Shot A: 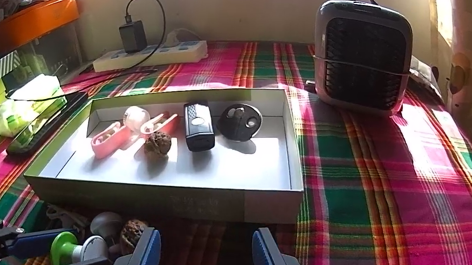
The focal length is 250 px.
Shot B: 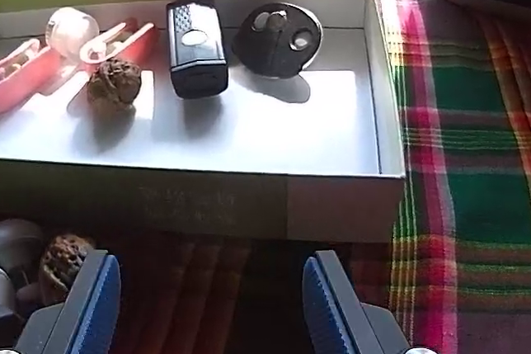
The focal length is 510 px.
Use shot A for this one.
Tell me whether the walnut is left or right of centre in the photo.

Left

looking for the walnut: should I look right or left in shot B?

Left

